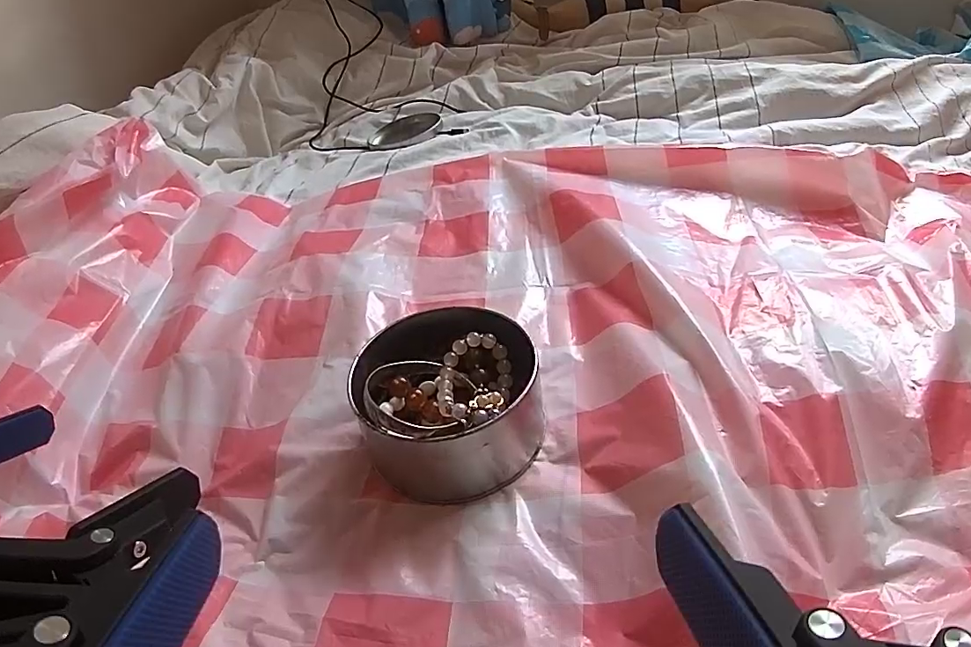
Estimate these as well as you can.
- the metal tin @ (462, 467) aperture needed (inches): 3.6
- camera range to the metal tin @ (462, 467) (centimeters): 25.0
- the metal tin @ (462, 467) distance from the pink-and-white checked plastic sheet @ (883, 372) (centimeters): 24.6
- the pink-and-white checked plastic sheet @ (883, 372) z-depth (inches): 9.1
